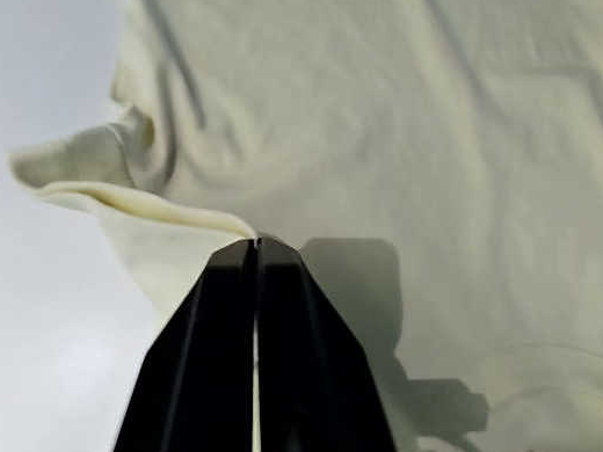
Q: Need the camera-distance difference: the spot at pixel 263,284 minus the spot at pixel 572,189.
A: -6.0 inches
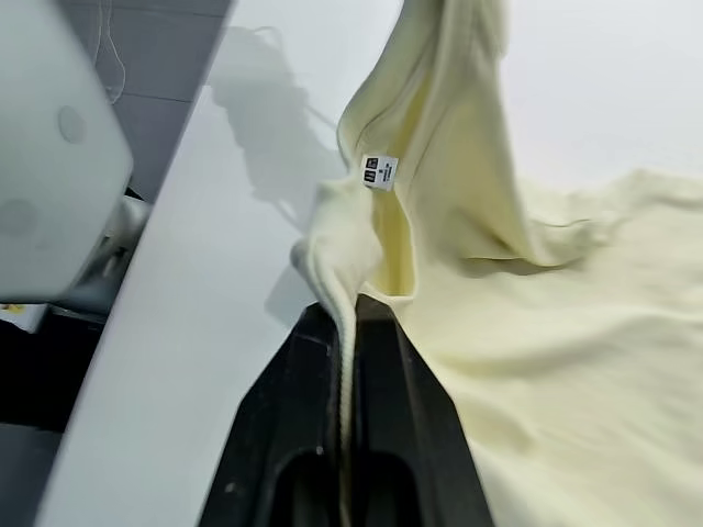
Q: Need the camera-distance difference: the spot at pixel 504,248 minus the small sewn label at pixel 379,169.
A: 4.7 inches
